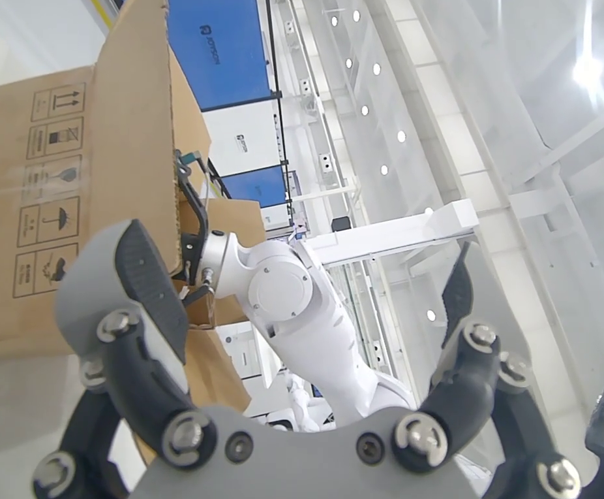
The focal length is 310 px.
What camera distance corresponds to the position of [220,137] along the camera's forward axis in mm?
3449

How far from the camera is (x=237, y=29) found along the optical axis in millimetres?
2273

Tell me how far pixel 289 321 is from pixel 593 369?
5832 millimetres

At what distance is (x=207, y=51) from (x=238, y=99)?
592 millimetres

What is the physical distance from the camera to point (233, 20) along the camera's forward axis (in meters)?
2.205

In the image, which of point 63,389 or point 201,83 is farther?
point 201,83

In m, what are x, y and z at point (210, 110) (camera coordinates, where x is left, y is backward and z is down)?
(0.924, -3.034, -1.403)

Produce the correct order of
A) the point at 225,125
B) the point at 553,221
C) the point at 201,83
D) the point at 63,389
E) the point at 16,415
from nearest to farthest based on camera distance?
the point at 16,415
the point at 63,389
the point at 201,83
the point at 225,125
the point at 553,221

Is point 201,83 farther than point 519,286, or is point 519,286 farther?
point 519,286

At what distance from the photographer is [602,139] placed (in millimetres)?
3317

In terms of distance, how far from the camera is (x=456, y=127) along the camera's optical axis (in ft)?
15.611

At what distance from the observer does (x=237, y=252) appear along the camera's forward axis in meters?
0.365

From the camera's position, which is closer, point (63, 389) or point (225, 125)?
point (63, 389)

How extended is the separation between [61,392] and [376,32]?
22.898 ft

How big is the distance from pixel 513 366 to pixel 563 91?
5.019 metres

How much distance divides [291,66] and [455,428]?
7.976 m

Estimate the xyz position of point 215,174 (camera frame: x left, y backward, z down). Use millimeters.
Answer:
(1171, -4175, -1024)

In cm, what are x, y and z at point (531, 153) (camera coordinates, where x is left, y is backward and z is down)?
(-316.0, -408.5, -130.6)

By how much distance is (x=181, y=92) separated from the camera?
43.8cm

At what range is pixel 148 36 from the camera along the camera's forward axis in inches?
7.52

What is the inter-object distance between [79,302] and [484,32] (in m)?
5.722

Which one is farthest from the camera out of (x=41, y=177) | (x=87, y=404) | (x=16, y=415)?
(x=16, y=415)

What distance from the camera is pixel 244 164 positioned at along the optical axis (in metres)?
4.021
